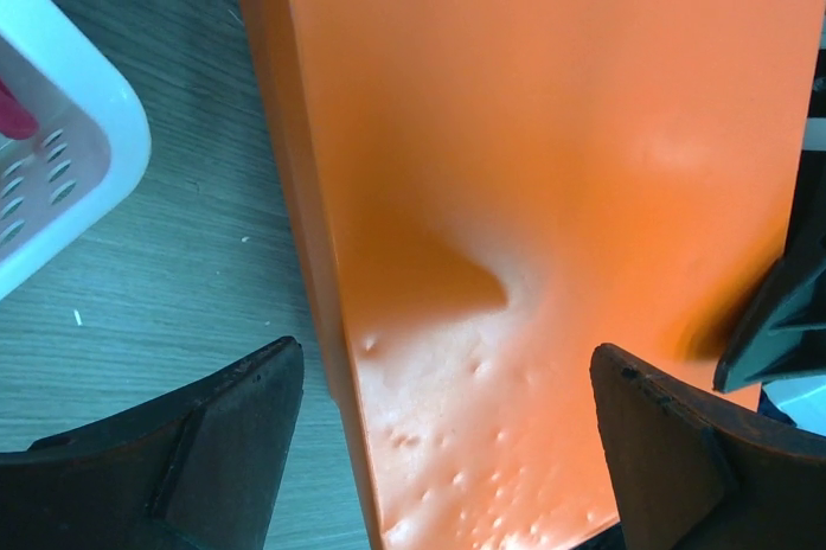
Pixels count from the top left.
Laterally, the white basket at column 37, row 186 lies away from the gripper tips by 10.5 centimeters left.
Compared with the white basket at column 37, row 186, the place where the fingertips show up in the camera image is lower.
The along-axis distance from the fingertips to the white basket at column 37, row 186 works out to 2.2 centimeters.
